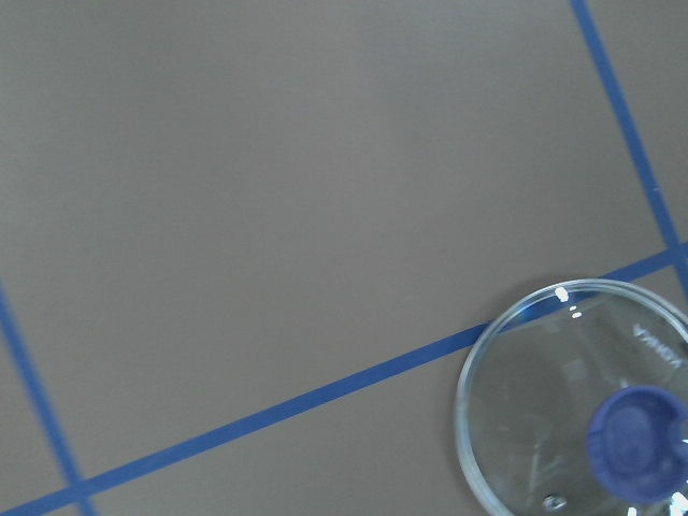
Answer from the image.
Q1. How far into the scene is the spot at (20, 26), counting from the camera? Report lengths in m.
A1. 0.291 metres.

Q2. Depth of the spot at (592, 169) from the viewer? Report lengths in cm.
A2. 31.0 centimetres.

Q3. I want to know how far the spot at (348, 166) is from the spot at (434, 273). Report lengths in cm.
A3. 8.3 centimetres.

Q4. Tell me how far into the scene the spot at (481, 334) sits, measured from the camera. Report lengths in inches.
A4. 12.0 inches.

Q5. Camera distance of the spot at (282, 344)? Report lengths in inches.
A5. 11.7 inches.

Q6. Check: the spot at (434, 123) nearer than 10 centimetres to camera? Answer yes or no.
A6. No.

